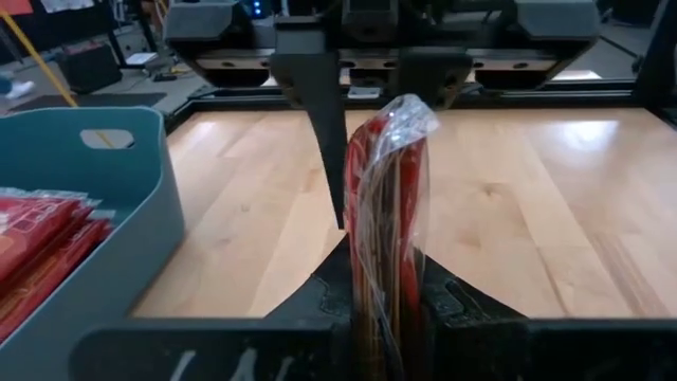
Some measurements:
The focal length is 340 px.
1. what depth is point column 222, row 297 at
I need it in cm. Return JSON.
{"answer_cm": 28.8}
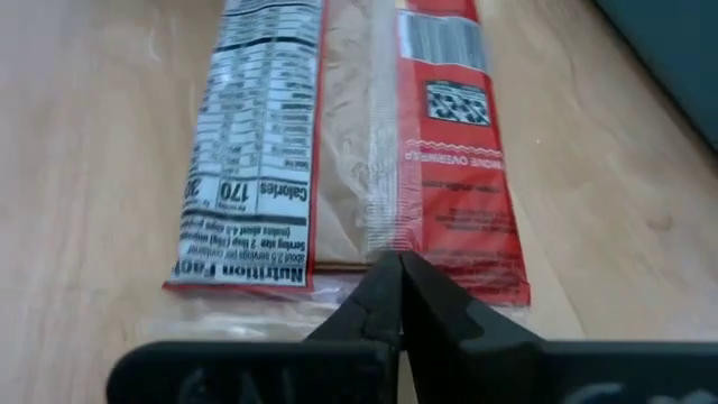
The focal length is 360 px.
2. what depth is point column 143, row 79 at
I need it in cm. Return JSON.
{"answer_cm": 12.3}
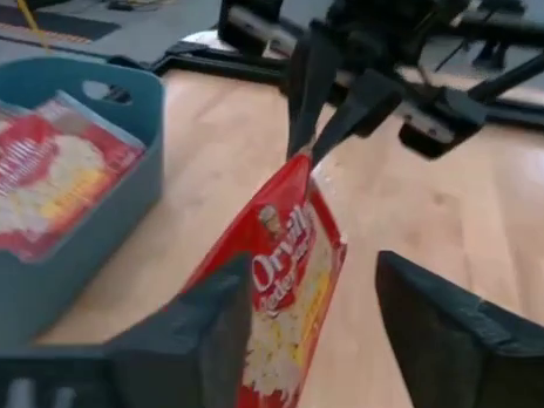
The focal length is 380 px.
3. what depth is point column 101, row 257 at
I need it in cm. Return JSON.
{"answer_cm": 34.5}
